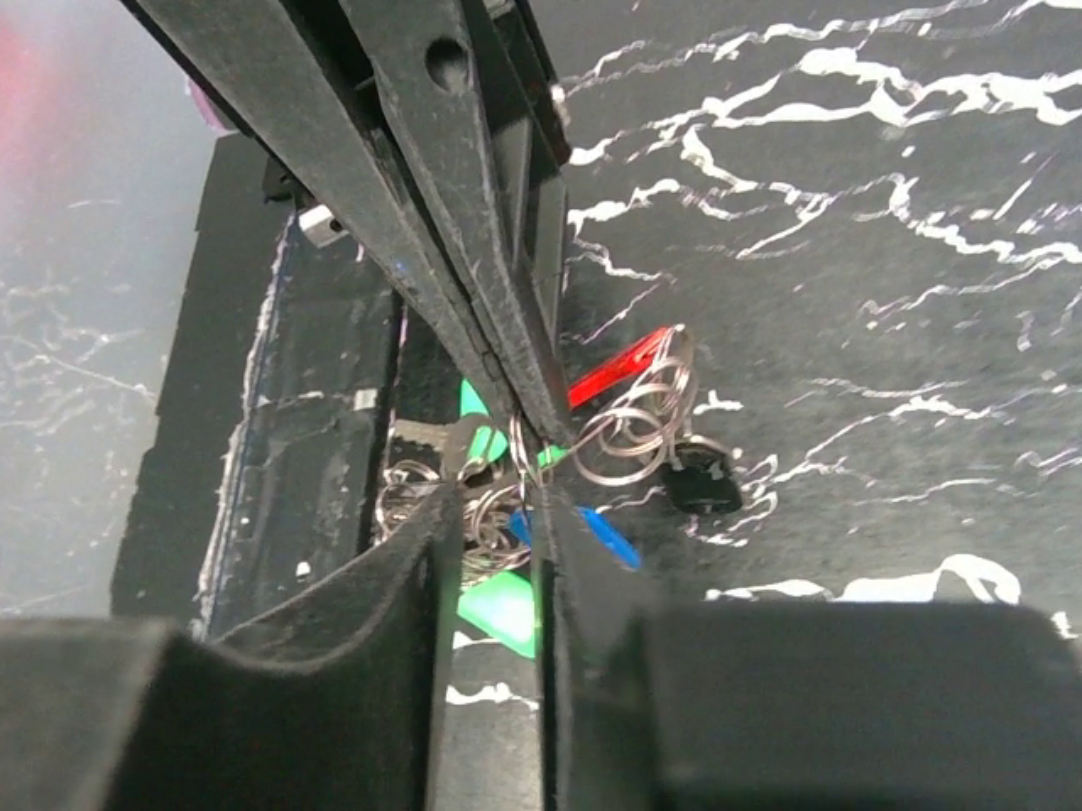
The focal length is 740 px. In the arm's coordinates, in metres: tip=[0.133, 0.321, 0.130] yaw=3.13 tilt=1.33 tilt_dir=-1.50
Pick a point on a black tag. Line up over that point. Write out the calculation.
Black tag: pixel (697, 477)
Where the gripper would land: (611, 602)
Error right in the image ≈ 0.034 m
Error up in the image ≈ 0.037 m
Image right, in the arm's axes = (cos(yaw), sin(yaw)) = (cos(3.13), sin(3.13)) = (-1.000, 0.012)
Image up, in the arm's axes = (-sin(yaw), cos(yaw)) = (-0.012, -1.000)
Move = error right × image right + error up × image up = 0.034 × (-1.000, 0.012) + 0.037 × (-0.012, -1.000) = (-0.034, -0.037) m
Target = tip + move = (0.133, 0.321) + (-0.034, -0.037) = (0.099, 0.284) m
Distance to move = √((-0.034)² + (-0.037)²) = 0.050 m
Lined up already (within 0.02 m)? 0.050 ≥ 0.02, so no
